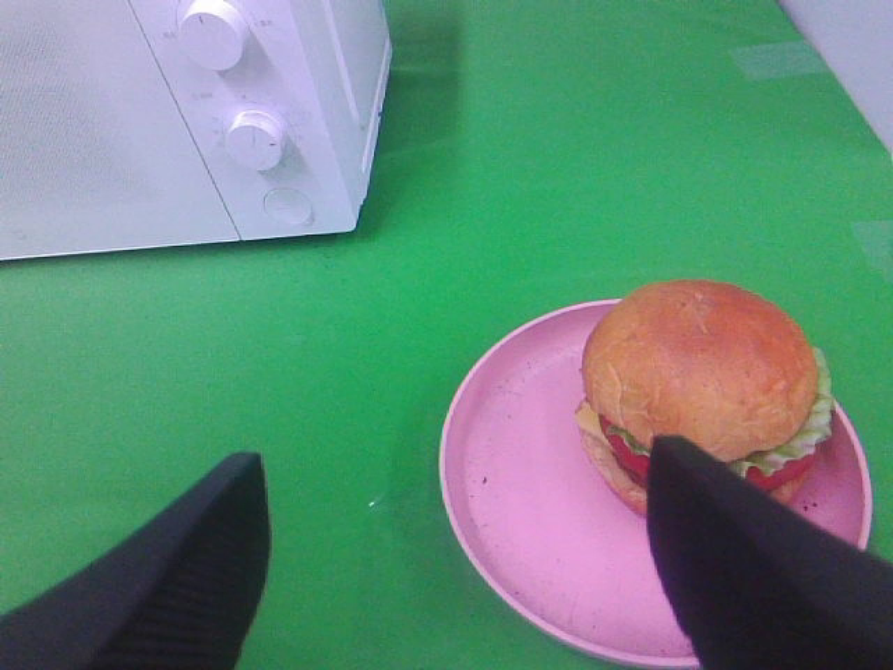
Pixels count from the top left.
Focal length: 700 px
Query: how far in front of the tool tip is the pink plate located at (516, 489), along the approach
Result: 22.1 cm.
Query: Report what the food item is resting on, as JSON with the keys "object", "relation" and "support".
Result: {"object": "burger", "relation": "on", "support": "pink plate"}
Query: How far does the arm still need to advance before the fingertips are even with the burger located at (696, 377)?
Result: 16.5 cm.
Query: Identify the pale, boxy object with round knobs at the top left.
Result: It looks like a white toaster oven or microwave with control knobs.
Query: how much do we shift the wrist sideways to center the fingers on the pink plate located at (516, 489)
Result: Right 4.3 cm.
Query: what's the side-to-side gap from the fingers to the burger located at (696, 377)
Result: Right 11.0 cm.
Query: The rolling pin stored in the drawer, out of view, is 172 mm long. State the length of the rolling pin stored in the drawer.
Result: 172 mm
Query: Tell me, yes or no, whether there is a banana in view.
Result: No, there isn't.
